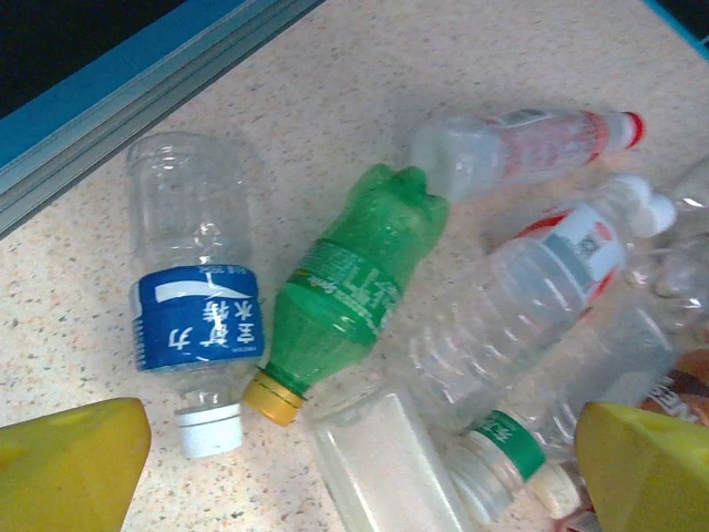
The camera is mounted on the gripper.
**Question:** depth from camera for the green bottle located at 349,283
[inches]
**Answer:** The camera sees the green bottle located at 349,283 at a depth of 8.8 inches.

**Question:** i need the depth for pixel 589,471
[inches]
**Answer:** Seen from the camera, pixel 589,471 lies at a depth of 3.5 inches.

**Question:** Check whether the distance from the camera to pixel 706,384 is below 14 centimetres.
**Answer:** no

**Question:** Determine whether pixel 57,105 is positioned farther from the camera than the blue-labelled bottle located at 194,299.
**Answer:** yes

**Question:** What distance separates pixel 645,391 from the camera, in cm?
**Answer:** Pixel 645,391 is at a depth of 26.9 centimetres.

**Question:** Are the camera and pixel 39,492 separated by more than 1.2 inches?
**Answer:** yes

